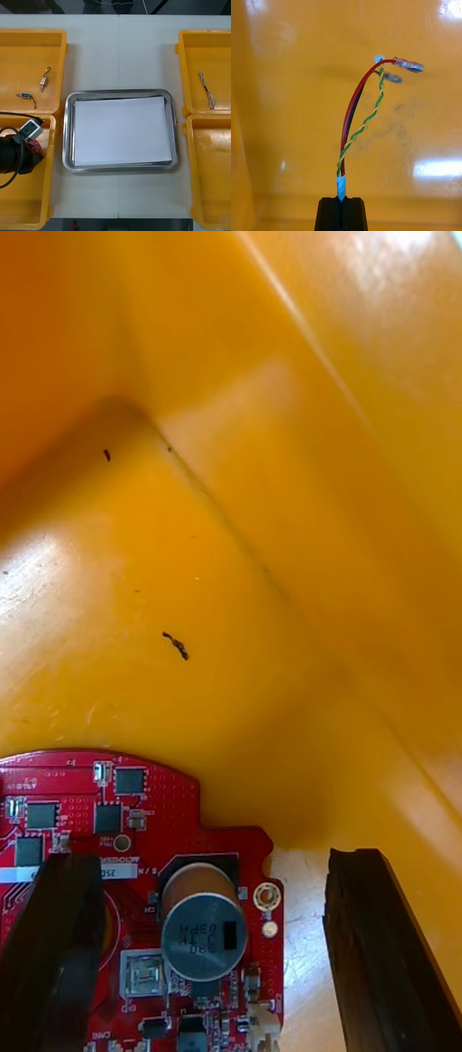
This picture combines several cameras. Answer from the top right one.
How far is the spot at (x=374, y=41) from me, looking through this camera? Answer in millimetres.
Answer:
The depth is 164 millimetres.
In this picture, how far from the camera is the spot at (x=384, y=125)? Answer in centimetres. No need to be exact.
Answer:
Approximately 19 centimetres.
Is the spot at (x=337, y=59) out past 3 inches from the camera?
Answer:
Yes.
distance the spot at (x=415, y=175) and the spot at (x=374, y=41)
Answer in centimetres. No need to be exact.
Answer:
I'd say 15 centimetres.
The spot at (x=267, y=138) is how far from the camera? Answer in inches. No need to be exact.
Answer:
8 inches or so.
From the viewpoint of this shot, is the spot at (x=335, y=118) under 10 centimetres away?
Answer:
No.
